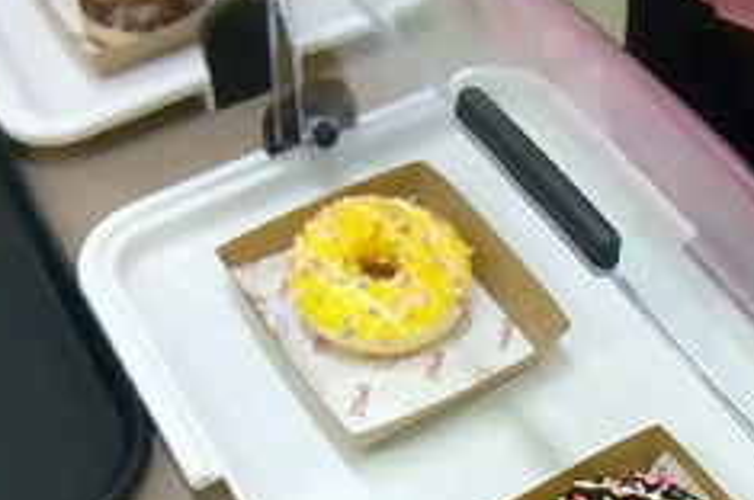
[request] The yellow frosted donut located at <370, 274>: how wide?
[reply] roughly 9.2 cm
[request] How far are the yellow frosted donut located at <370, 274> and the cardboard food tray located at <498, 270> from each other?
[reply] roughly 6.7 cm
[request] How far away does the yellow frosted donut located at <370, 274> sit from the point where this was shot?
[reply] roughly 60.2 cm
